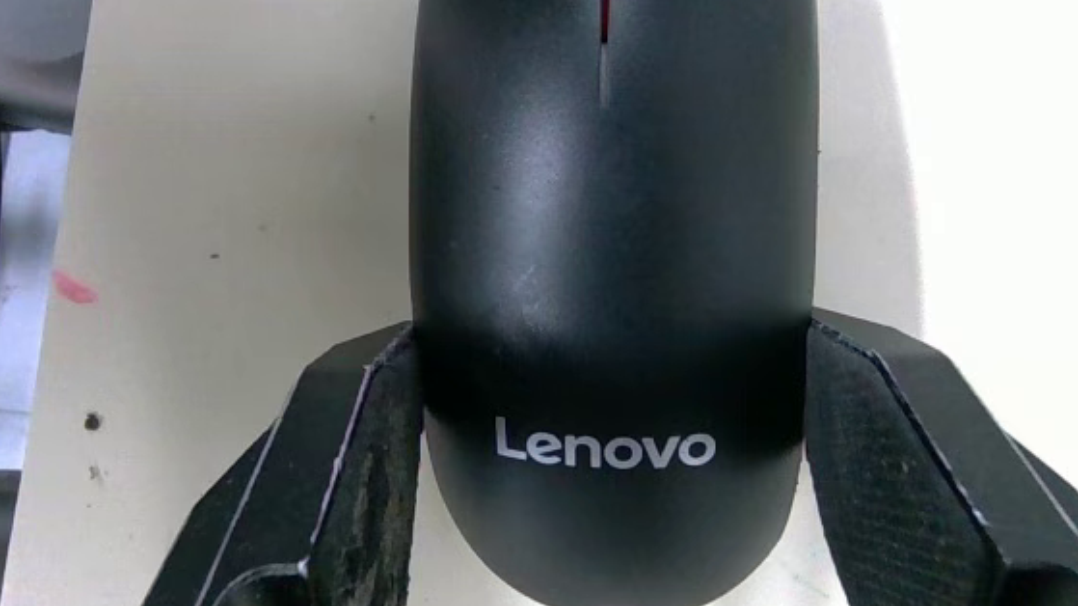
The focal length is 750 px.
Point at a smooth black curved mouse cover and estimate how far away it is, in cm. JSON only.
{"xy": [614, 209], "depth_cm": 8.4}
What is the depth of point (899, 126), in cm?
12.8
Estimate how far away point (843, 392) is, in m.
0.081
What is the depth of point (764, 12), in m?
0.089
